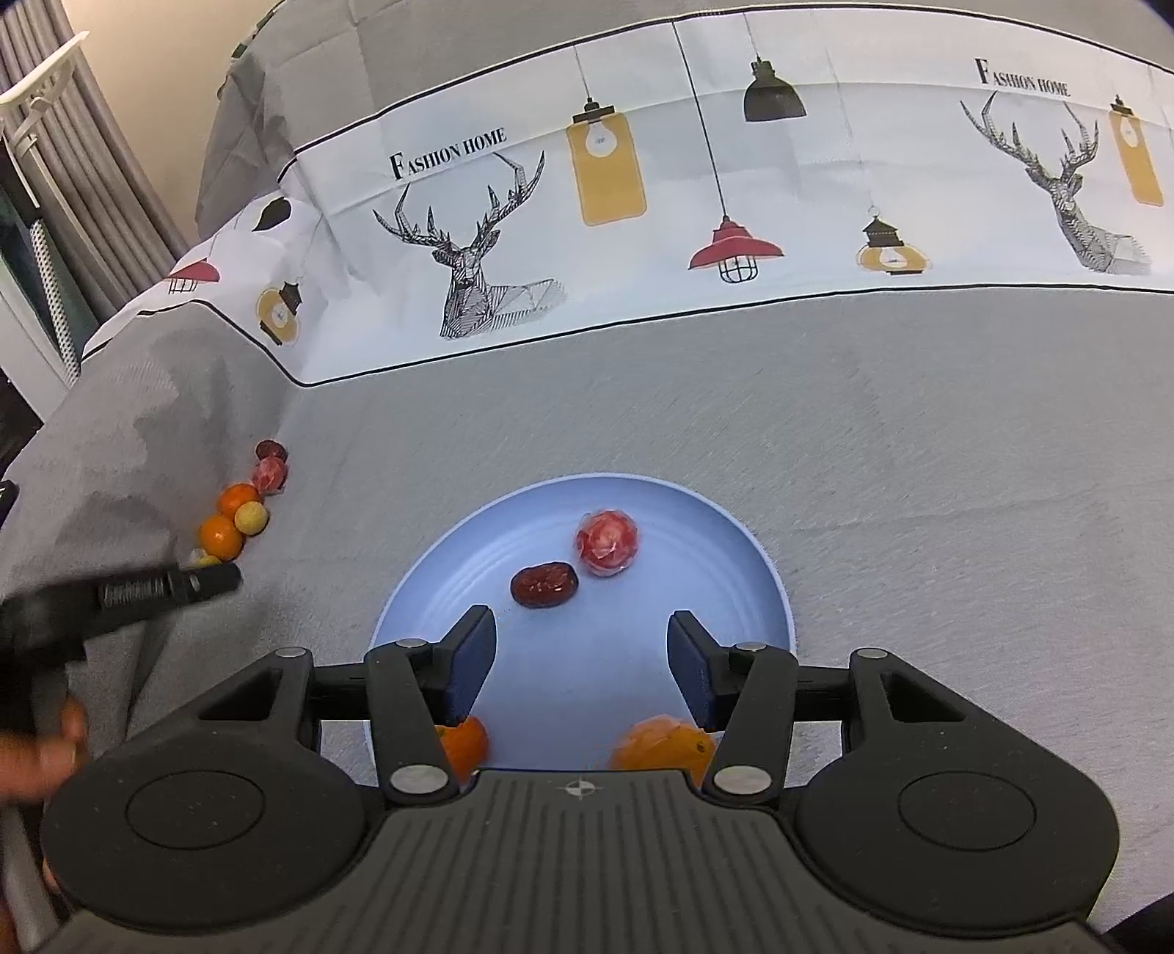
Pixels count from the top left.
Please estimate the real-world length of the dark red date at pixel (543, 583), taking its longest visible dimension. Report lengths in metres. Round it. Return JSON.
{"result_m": 0.03}
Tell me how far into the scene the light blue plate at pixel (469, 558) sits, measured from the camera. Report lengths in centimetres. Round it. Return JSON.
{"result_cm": 29}
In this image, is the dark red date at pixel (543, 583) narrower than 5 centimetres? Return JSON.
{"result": true}
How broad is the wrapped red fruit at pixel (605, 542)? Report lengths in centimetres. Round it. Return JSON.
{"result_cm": 3}
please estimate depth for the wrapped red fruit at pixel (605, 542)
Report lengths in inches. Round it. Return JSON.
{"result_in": 10}
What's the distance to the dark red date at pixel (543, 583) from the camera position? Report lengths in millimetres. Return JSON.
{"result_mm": 263}
